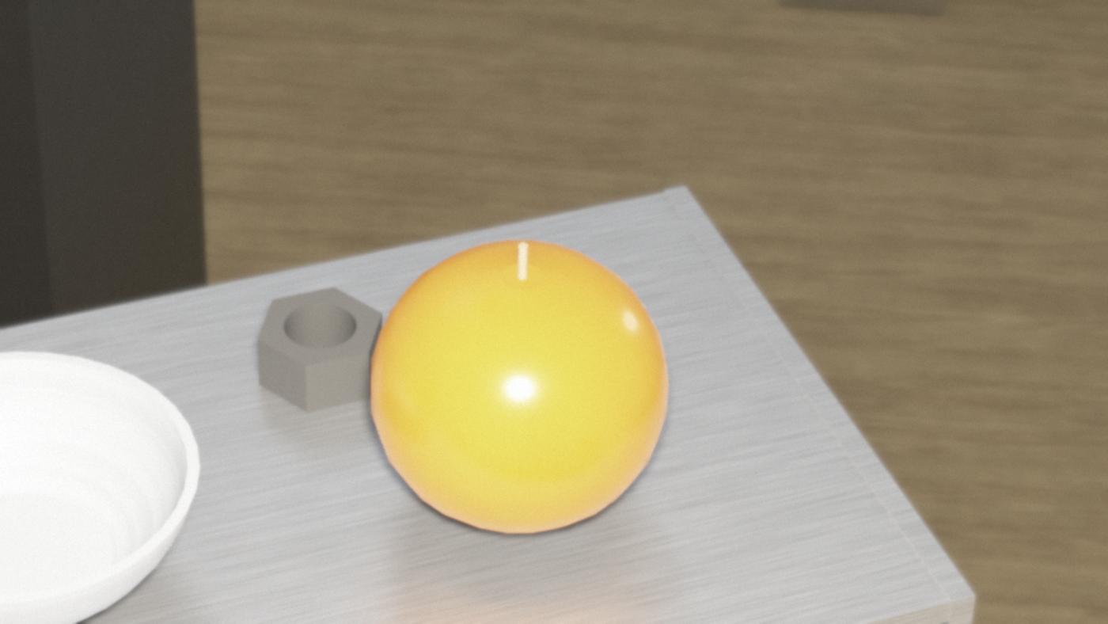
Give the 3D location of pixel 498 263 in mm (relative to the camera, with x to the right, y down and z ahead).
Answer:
(-15, -13, 867)

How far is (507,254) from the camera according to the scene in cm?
87.1

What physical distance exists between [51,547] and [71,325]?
0.101 metres

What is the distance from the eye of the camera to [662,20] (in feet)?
11.971

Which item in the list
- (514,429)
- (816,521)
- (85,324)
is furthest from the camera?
(85,324)

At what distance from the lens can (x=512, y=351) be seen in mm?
847

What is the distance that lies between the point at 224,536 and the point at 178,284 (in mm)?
1697

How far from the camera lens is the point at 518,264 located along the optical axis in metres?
0.858

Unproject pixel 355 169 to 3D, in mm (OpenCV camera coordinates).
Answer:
(-205, -147, 3407)

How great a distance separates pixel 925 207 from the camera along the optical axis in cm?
338.4

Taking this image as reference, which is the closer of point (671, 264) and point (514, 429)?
point (514, 429)

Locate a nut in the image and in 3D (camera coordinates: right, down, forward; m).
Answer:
[318, 348], at (-0.066, 0.010, 0.926)

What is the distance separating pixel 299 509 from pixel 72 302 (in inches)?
48.83

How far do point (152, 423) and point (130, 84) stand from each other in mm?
1432

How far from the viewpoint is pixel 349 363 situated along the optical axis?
3.035 ft

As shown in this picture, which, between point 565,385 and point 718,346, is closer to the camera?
point 565,385

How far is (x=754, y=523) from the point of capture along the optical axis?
35.38 inches

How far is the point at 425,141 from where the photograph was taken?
345.1 cm
